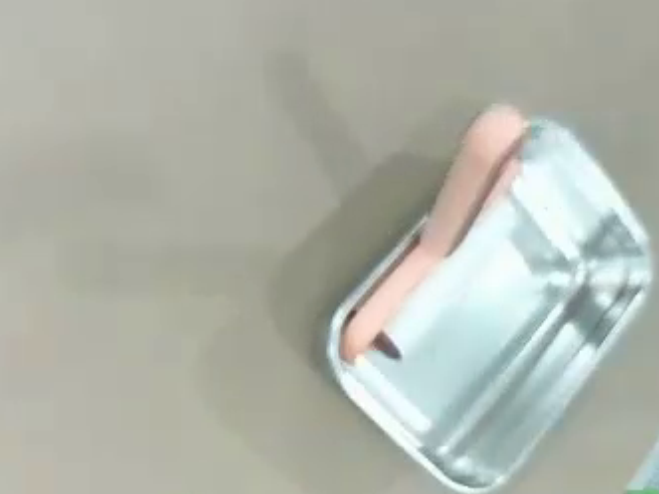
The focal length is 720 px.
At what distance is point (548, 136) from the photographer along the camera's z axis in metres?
0.38

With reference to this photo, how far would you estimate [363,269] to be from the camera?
396 mm

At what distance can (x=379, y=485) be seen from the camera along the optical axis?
1.274 feet

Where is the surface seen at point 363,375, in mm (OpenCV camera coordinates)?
(18, 70, 390)

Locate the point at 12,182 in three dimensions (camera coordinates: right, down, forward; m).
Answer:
(-0.159, -0.035, 0.341)

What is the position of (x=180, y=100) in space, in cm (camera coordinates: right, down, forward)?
(-7.9, -7.8, 37.2)

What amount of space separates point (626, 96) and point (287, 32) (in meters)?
0.24

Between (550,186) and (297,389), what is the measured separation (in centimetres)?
18.9

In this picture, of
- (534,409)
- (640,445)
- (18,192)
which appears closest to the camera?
(18,192)

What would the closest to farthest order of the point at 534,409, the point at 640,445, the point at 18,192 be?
1. the point at 18,192
2. the point at 534,409
3. the point at 640,445

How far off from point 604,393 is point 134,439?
0.29m

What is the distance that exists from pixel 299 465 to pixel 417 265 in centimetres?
12.7

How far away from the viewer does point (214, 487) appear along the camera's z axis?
360mm

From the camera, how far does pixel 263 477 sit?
0.37 meters

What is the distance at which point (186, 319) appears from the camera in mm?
363

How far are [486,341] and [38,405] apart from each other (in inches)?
9.94

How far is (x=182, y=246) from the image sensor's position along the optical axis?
0.37 m

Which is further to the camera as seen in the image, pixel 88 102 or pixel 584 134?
pixel 584 134

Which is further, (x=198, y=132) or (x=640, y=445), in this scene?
(x=640, y=445)

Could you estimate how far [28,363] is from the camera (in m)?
0.34

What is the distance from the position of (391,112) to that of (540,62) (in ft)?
0.38

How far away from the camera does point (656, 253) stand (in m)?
0.47

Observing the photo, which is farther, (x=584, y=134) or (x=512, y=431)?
(x=584, y=134)
